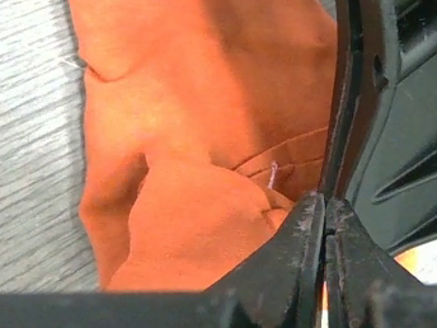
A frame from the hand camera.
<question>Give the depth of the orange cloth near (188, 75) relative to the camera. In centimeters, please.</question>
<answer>Maybe 19.7cm.</answer>
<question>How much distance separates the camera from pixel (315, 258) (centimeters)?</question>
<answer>9.8cm from the camera.</answer>
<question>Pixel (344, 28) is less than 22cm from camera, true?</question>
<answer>Yes</answer>
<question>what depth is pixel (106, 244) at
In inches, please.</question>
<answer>About 7.2in.</answer>
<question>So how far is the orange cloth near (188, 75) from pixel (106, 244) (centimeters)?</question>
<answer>Close to 6.3cm.</answer>
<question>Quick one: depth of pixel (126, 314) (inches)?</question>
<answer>1.4in from the camera.</answer>
